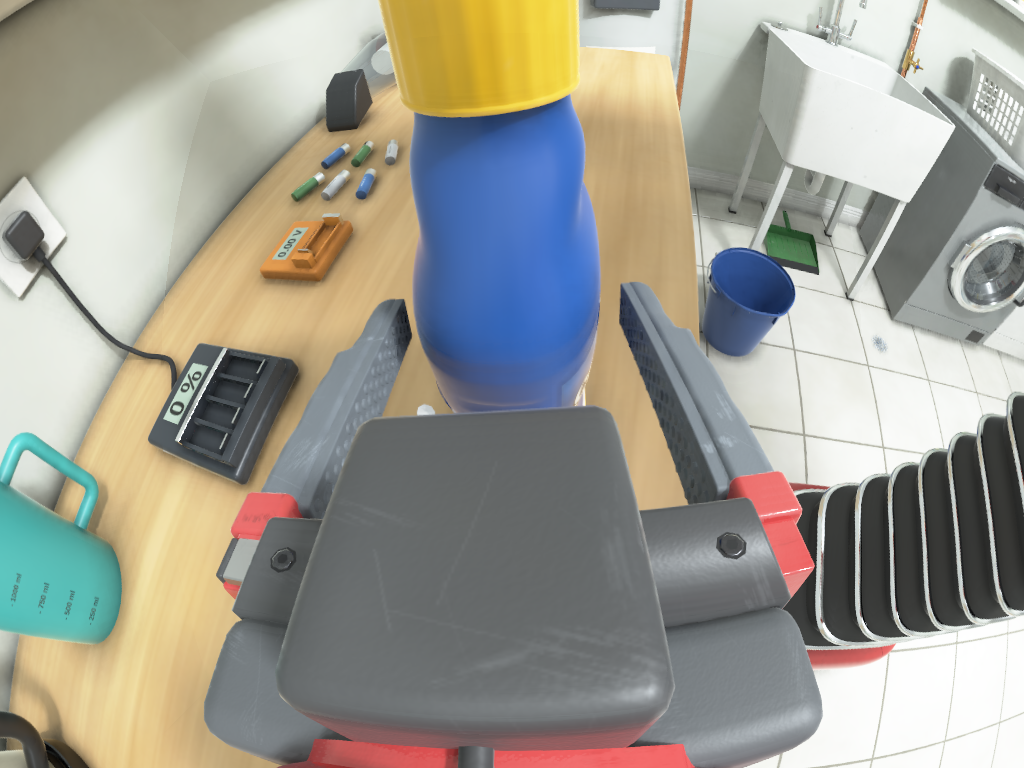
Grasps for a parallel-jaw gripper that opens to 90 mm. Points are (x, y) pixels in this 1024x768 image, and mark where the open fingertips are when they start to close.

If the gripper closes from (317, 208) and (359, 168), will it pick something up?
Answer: Yes

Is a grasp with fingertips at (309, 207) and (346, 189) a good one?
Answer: No

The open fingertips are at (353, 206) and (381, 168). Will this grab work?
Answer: Yes

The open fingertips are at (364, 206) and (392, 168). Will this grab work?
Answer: No

